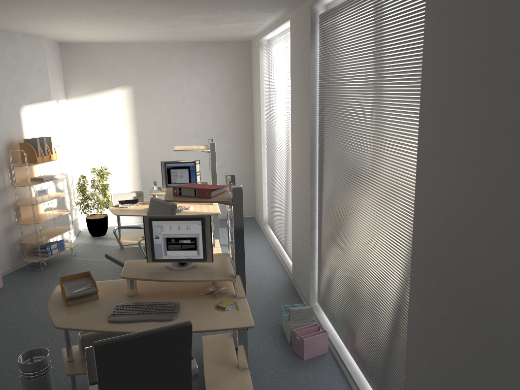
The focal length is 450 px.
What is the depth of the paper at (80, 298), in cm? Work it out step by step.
Edges: (66, 302), (97, 295)
Real size ≈ 24.5 cm
Apparent size = √((97 - 66)² + (302 - 295)²) = 32 px
Depth = focal length × real size / apparent size = 450 × 24.5 / 32 = 344.5 cm
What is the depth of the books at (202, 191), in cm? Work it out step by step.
Edges: (172, 187), (225, 190)
Real size ≈ 39.7 cm
Apparent size = √((225 - 172)² + (190 - 187)²) = 53 px
Depth = focal length × real size / apparent size = 450 × 39.7 / 53 = 337.1 cm
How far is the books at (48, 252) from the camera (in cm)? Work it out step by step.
Edges: (33, 255), (65, 248)
Real size ≈ 44.3 cm
Apparent size = √((65 - 33)² + (255 - 248)²) = 33 px
Depth = focal length × real size / apparent size = 450 × 44.3 / 33 = 604.1 cm
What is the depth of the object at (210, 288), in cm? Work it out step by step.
Edges: (199, 294), (217, 285)
Real size ≈ 15.0 cm
Apparent size = √((217 - 199)² + (294 - 285)²) = 20 px
Depth = focal length × real size / apparent size = 450 × 15.0 / 20 = 337.5 cm
